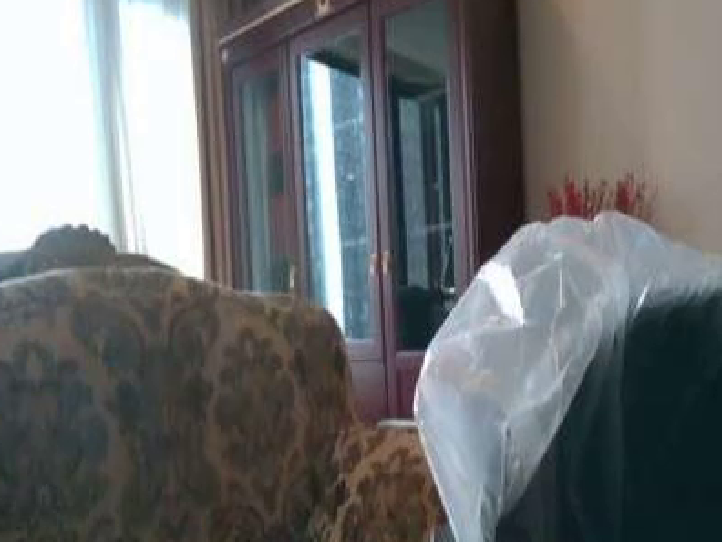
1. Tell me how far into the scene the surface at (438, 435) sits, measured from the camera. Reply in plain English.
The estimated depth of the surface at (438, 435) from the camera is 0.18 m.
2. the depth at the surface at (330, 263)? Reply in plain English.
Seen from the camera, the surface at (330, 263) lies at a depth of 2.80 m.
3. Checking: how far is the surface at (181, 187) from the surface at (330, 263)? Reply in plain English.
The distance from the surface at (181, 187) to the surface at (330, 263) is 0.97 m.
4. Quick one: depth of the surface at (181, 187)? Reply in plain English.
Relative to the camera, the surface at (181, 187) sits at a depth of 3.29 m.
